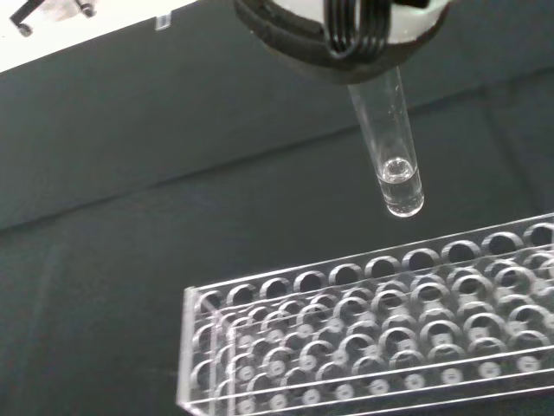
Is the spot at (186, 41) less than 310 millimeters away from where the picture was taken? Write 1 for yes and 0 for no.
0
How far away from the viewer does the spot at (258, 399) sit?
377 millimeters
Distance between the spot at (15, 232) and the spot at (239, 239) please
279 millimeters
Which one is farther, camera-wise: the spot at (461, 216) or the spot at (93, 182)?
The spot at (93, 182)
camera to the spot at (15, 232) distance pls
591 millimeters
